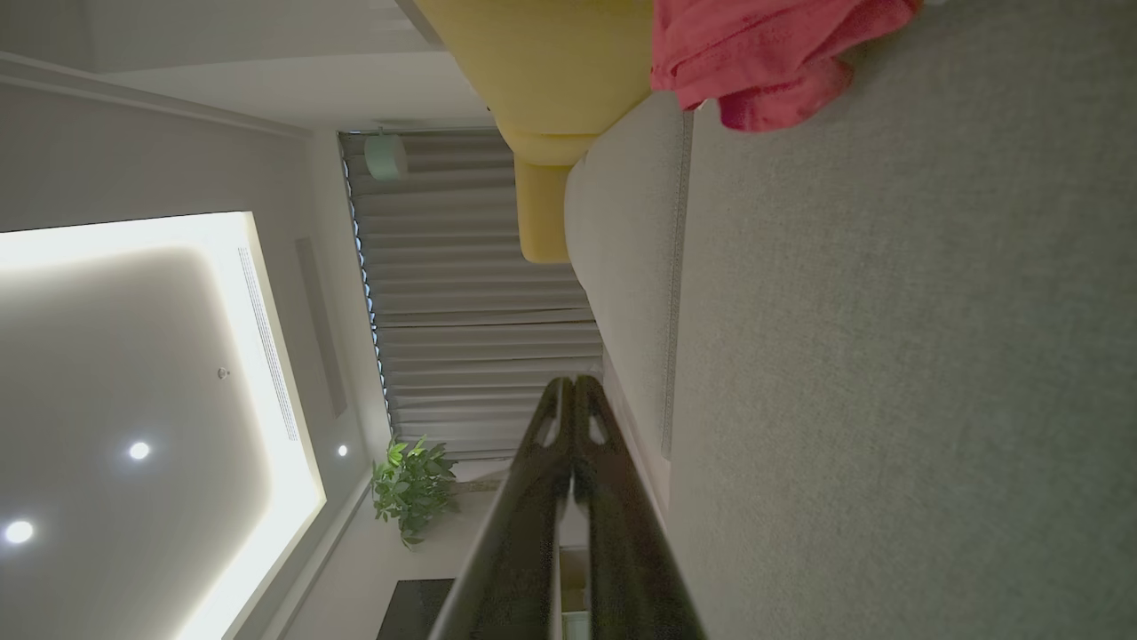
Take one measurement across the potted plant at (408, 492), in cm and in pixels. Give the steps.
Real size ≈ 60.0 cm
Edges: (373, 495), (453, 490)
Apparent size = √((453 − 373)² + (495 − 490)²) = 80 px
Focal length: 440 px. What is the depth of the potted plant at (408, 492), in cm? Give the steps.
Depth = focal length × real size ÷ apparent size = 440 × 60.0 ÷ 80 = 330.0 cm
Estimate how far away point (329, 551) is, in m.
3.127
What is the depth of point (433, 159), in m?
3.334
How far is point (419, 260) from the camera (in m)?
3.599
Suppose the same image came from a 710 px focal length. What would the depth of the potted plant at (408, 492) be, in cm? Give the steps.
Depth = focal length × real size ÷ apparent size = 710 × 60.0 ÷ 80 = 532.5 cm
